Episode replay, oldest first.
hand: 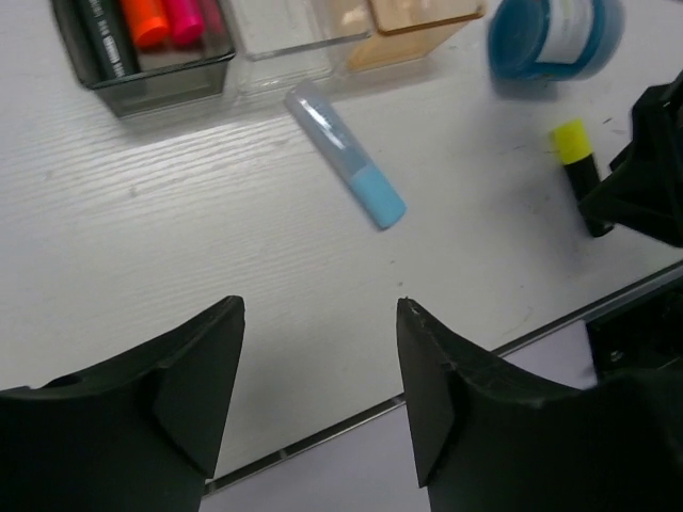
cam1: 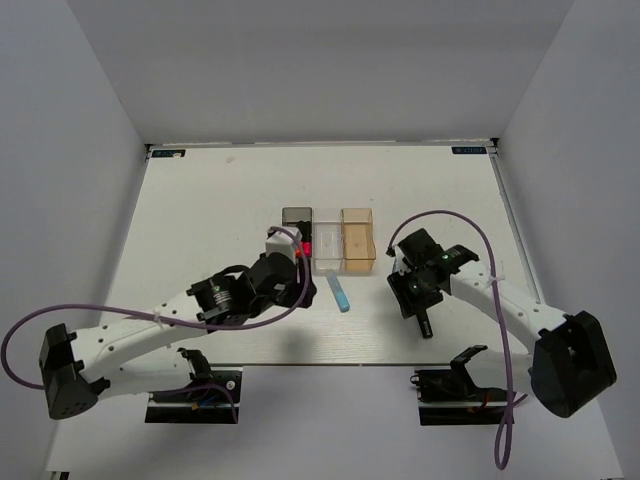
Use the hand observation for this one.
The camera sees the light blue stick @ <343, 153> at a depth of 30 cm.
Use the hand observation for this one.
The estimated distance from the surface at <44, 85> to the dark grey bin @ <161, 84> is 9 cm.
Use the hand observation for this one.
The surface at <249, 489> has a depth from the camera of 29 cm.
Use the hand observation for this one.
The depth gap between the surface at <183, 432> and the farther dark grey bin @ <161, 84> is 13 cm.
